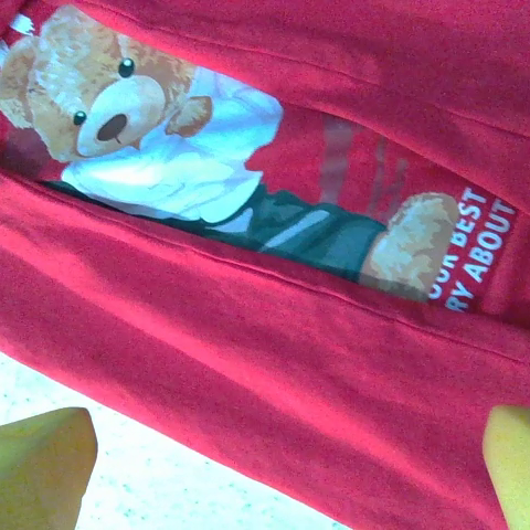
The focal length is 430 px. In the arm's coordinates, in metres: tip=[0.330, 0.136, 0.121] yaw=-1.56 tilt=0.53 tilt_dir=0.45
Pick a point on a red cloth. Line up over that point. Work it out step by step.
Red cloth: pixel (348, 394)
Spot straight below the gripper: (342, 352)
Error right in the image: about 0.003 m
Error up in the image: about -0.018 m
Image right, in the arm's axes = (cos(yaw), sin(yaw)) = (cos(-1.56), sin(-1.56)) = (0.011, -1.000)
Image up, in the arm's axes = (-sin(yaw), cos(yaw)) = (1.000, 0.011)
Move = error right * image right + error up * image up = 0.003 * (0.011, -1.000) + (-0.018) * (1.000, 0.011) = (-0.018, -0.003) m
Goal = tip + move = (0.330, 0.136) + (-0.018, -0.003) = (0.312, 0.133) m
Length of the move = sqrt((-0.018)^2 + (-0.003)^2) = 0.018 m
Lined up to begin with (within 0.02 m)? 0.018 < 0.02, so yes
